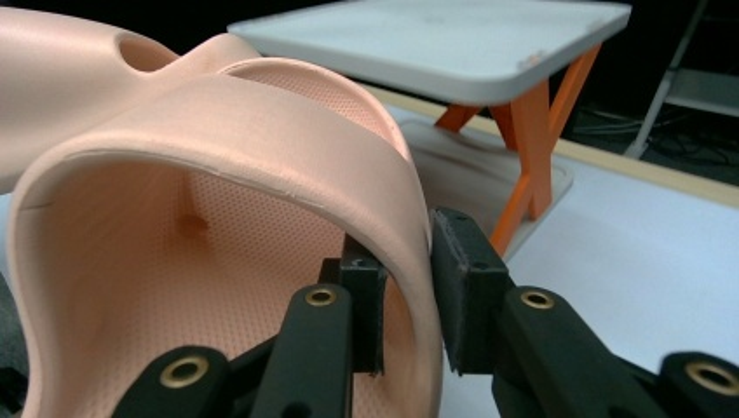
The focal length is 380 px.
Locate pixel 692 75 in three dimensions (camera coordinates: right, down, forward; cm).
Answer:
(135.1, -55.6, 157.1)

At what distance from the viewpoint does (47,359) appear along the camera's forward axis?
0.302 feet

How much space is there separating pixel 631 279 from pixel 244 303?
1.008ft

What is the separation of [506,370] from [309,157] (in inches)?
2.17

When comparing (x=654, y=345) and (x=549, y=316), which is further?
(x=654, y=345)

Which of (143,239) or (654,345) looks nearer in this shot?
(143,239)

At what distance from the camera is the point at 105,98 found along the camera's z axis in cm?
17.9

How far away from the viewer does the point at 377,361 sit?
0.077m

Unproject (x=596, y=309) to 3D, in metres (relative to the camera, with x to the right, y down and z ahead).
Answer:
(0.171, 0.075, 0.283)

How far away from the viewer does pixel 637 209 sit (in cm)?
37.7

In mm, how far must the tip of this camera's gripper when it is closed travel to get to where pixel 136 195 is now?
82

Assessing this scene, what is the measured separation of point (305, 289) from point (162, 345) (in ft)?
0.251

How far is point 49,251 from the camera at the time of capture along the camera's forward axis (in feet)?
0.279

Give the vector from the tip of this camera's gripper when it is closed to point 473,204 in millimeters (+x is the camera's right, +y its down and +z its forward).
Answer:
(95, -11, 264)

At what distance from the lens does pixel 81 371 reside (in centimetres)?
10.2

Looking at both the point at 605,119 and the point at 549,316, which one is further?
the point at 605,119

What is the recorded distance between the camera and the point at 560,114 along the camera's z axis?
26.8 cm

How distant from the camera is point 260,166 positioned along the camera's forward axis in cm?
6.9

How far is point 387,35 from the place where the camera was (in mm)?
262

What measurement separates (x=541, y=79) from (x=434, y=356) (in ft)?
0.579

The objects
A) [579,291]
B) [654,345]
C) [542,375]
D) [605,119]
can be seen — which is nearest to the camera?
[542,375]

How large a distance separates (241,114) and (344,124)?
2.6cm

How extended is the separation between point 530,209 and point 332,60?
0.686 ft

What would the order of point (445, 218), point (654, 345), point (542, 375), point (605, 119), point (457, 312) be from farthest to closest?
1. point (605, 119)
2. point (654, 345)
3. point (445, 218)
4. point (457, 312)
5. point (542, 375)

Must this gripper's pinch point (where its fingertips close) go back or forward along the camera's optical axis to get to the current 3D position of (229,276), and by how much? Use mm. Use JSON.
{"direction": "forward", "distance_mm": 39}

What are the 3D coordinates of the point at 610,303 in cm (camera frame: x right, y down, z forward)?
(18.4, 7.2, 28.6)

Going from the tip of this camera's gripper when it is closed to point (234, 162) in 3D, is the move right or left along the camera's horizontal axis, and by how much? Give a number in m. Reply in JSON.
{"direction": "left", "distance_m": 0.033}
